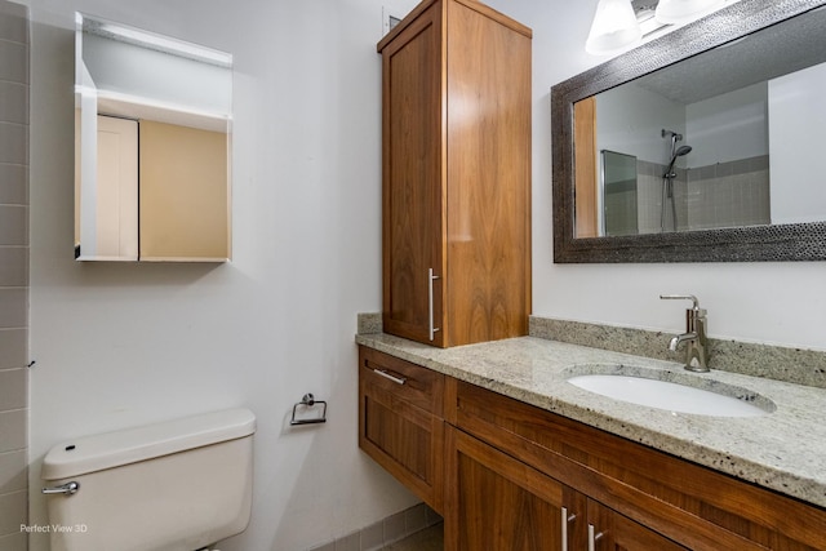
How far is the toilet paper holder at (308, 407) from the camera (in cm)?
152.4
